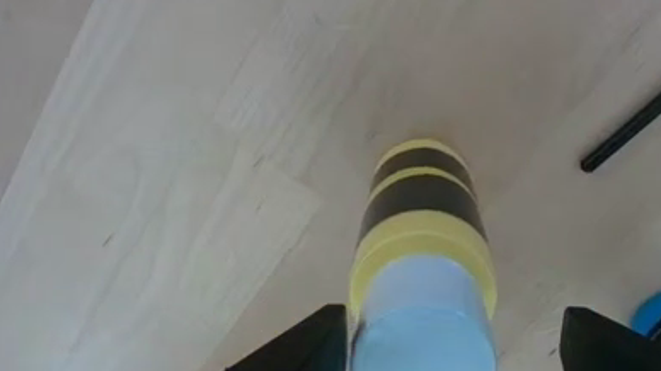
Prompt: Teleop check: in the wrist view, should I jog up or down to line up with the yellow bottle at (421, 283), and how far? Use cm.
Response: 1.1 cm up

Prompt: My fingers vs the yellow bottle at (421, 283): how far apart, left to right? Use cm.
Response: 0.6 cm to the left

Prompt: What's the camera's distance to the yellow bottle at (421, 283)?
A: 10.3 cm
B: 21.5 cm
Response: A

